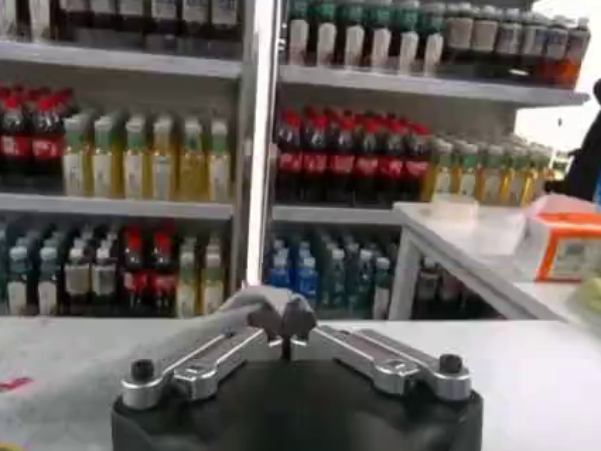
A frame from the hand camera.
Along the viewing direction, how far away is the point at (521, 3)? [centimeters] Looks like 157.9 centimeters.
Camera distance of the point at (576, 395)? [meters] Maybe 0.444 meters.
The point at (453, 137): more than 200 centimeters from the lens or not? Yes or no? no
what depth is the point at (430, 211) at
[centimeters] Maybe 104.1 centimeters.
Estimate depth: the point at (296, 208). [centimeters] The camera is 121.6 centimeters from the point at (296, 208).
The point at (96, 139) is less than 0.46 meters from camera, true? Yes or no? no
